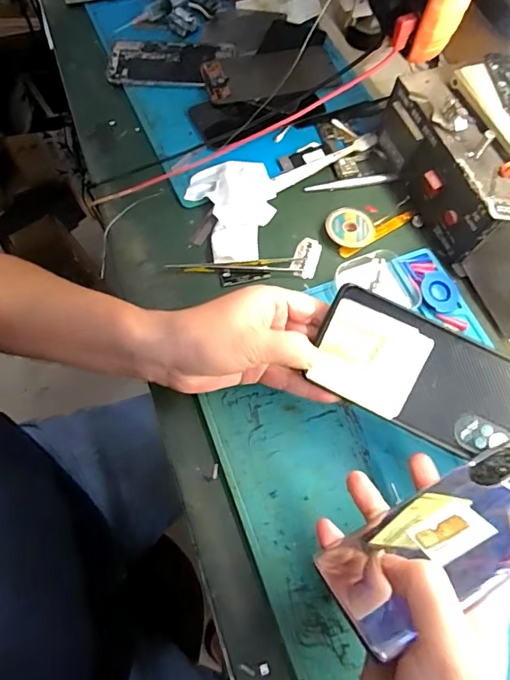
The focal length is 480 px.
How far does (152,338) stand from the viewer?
1.038 feet

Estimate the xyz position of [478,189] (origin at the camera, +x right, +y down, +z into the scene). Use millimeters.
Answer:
(179, -122, 374)

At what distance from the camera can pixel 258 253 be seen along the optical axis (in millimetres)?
440

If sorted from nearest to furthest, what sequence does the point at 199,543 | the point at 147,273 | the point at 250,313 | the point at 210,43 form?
the point at 250,313, the point at 199,543, the point at 147,273, the point at 210,43

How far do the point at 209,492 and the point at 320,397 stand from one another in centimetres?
10.8

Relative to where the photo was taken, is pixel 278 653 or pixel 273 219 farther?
pixel 273 219

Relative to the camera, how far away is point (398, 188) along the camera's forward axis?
0.489 m

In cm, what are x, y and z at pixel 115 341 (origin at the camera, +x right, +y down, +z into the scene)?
(-9.7, 0.0, 33.1)

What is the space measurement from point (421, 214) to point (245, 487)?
0.302 metres

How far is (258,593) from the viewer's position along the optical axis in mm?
346

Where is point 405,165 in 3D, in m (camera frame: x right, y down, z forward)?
(0.144, -0.168, 0.444)

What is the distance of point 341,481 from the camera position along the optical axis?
37.1 centimetres

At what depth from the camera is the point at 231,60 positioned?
52.8cm

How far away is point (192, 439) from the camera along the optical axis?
1.227 feet

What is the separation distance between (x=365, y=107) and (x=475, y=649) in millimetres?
469

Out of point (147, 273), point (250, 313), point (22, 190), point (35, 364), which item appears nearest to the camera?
point (250, 313)

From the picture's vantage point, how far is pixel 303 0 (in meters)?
0.556

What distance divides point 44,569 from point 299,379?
0.217m

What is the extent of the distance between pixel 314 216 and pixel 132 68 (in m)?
0.276

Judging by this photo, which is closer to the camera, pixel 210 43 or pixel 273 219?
pixel 273 219

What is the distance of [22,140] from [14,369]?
594mm

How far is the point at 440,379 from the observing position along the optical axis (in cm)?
34.5

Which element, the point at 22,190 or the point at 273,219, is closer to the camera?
the point at 273,219
